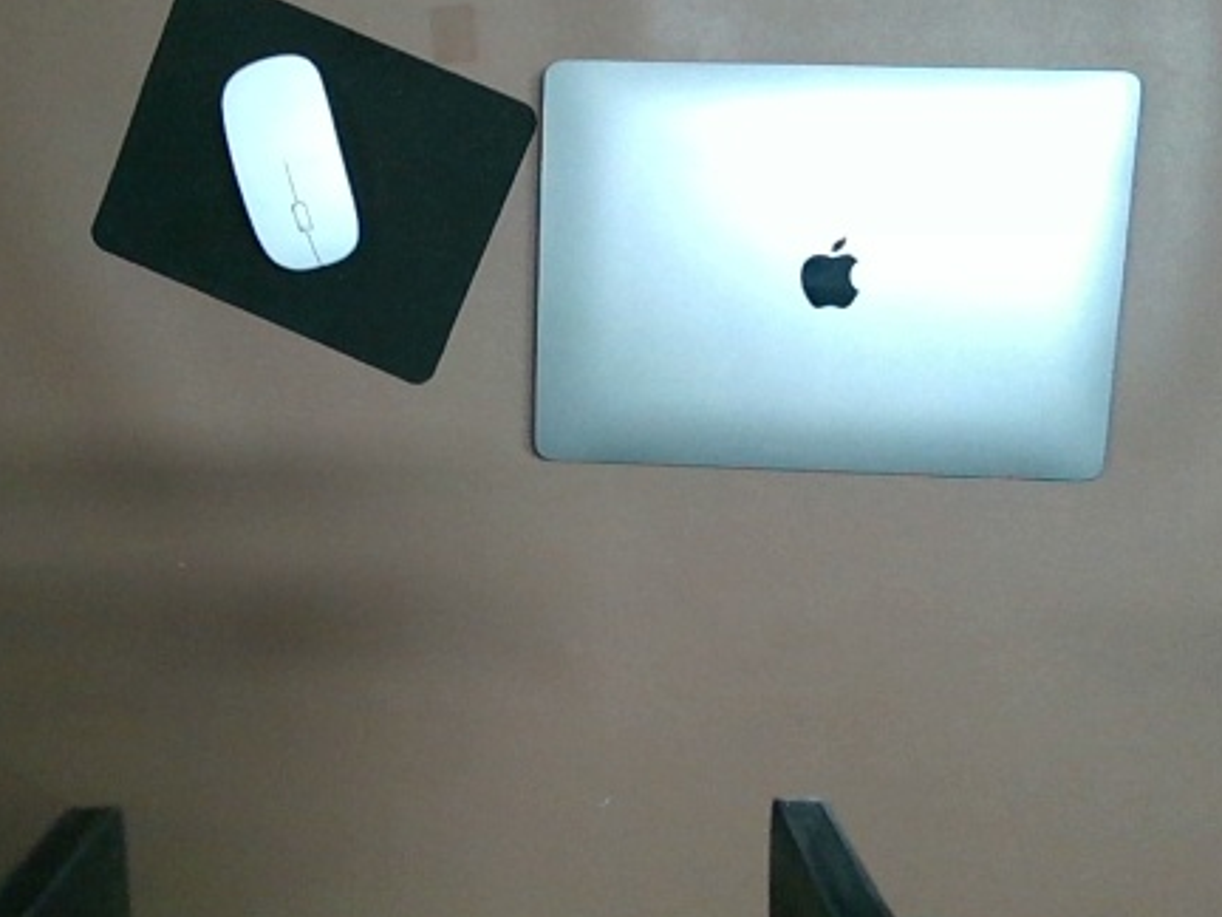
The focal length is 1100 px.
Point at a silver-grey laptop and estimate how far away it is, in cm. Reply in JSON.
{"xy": [813, 264], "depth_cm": 57.2}
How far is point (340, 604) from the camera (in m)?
0.623
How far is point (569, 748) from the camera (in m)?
0.624
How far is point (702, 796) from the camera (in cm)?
62.2
